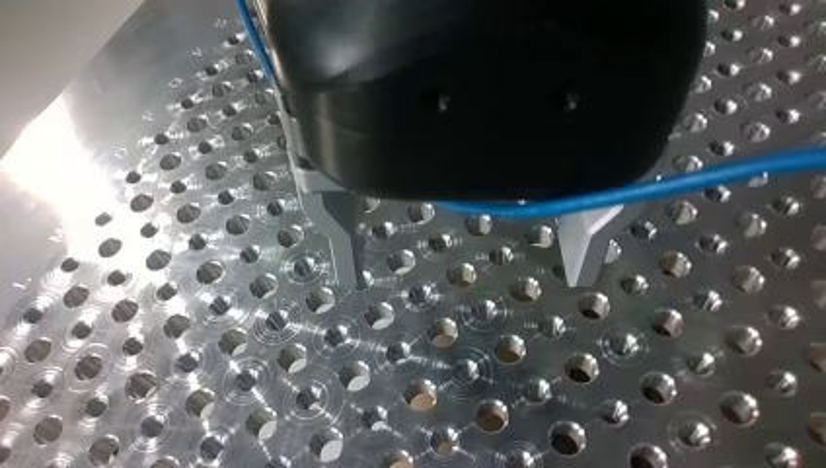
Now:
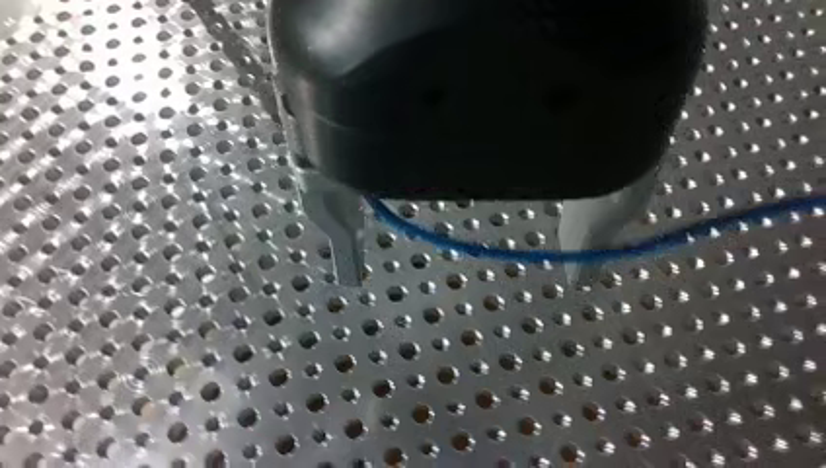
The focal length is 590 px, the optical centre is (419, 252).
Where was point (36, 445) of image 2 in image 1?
out of view
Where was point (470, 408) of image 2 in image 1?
out of view
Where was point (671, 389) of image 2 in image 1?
out of view
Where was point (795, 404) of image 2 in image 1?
out of view
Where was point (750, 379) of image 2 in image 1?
out of view
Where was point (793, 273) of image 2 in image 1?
out of view
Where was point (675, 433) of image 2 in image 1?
out of view
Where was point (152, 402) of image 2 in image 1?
out of view
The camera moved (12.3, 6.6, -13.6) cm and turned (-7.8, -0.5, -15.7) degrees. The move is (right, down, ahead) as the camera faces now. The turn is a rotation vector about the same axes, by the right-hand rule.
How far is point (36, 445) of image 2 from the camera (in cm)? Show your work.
In image 1: out of view, so can't triangulate
Depth: about 24.2 cm
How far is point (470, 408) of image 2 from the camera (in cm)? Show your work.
In image 1: out of view, so can't triangulate
Depth: about 25.1 cm
